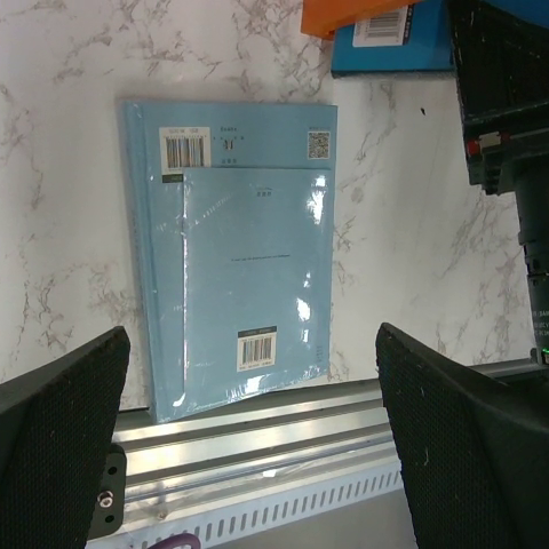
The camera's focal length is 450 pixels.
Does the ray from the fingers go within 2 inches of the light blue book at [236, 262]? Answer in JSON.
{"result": false}
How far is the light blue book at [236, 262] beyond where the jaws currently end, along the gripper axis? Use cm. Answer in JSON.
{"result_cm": 12.4}
